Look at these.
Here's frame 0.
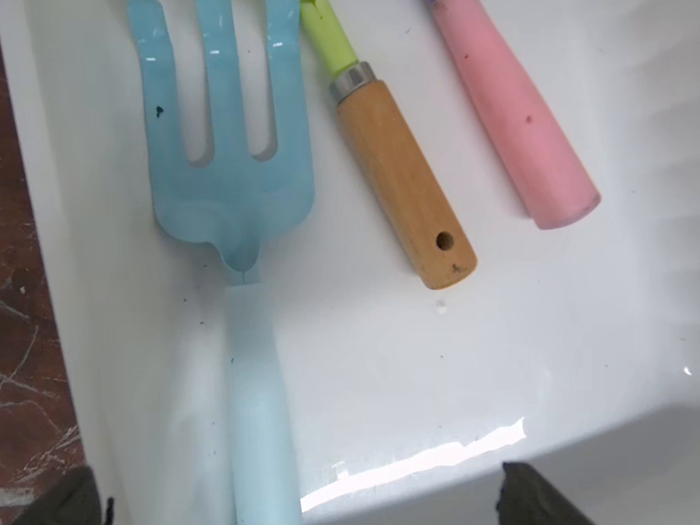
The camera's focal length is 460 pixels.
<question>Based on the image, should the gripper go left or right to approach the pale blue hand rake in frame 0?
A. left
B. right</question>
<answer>A</answer>
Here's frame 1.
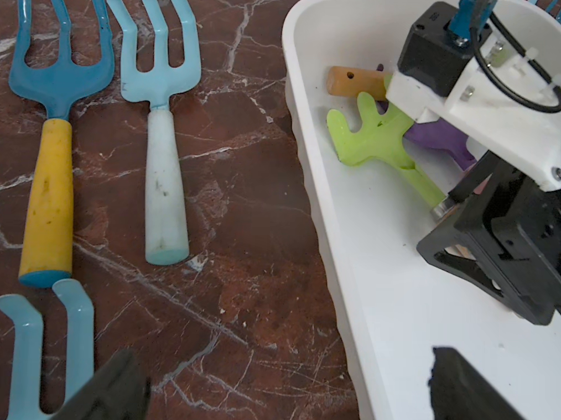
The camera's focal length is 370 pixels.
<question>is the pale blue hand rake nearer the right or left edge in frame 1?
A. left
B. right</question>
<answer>A</answer>
